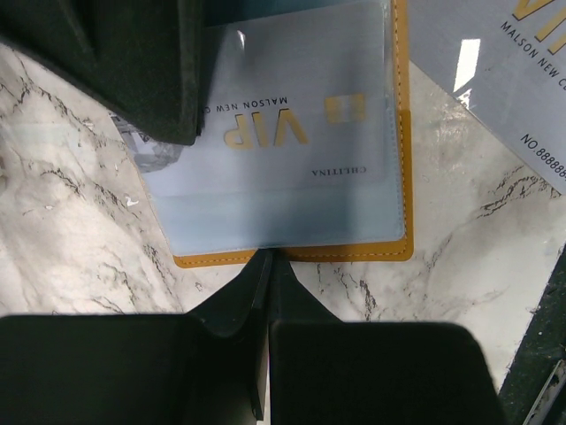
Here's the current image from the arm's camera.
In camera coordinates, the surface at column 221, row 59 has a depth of 106 millimeters.
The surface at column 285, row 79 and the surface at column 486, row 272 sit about 108 millimeters from each other.
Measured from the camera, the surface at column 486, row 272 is 138 millimeters away.
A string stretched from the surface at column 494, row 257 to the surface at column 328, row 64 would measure 97 millimeters.
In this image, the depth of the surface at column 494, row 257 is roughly 133 millimeters.
